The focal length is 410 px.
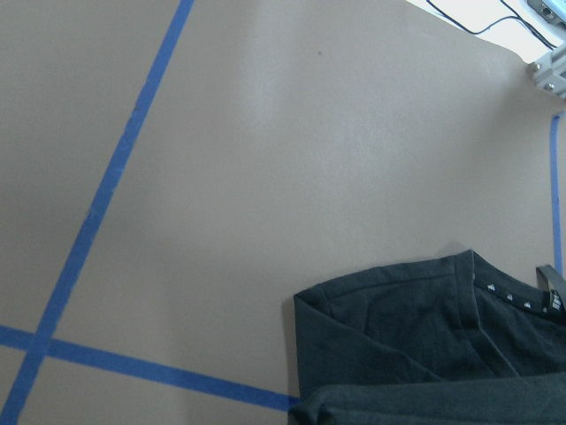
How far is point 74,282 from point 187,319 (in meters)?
0.072

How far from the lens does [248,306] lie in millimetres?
281

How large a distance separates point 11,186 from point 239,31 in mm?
214

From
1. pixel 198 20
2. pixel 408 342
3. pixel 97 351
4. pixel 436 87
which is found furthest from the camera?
pixel 436 87

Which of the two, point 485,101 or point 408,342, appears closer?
point 408,342

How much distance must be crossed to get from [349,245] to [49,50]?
0.862ft

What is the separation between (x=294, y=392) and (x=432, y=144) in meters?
0.252

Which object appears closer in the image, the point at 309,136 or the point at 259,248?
the point at 259,248

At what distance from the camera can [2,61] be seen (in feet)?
0.916

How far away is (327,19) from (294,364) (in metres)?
0.310

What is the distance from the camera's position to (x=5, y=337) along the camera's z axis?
231mm

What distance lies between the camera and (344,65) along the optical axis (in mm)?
380

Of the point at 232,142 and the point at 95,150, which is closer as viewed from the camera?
the point at 95,150

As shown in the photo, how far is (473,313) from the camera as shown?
335mm

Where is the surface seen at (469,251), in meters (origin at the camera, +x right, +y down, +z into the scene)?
(0.160, 0.031, 0.355)

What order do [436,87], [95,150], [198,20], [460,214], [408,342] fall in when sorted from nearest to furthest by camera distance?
1. [95,150]
2. [408,342]
3. [198,20]
4. [460,214]
5. [436,87]

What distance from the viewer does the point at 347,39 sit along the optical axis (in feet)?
1.282

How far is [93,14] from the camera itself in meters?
0.312

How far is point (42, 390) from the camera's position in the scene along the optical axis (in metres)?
0.228

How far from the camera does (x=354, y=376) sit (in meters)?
0.288

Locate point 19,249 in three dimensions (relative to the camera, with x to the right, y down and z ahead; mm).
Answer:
(-159, 21, 247)

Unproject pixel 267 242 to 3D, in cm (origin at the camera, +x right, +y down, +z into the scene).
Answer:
(-1.2, 2.0, 30.0)
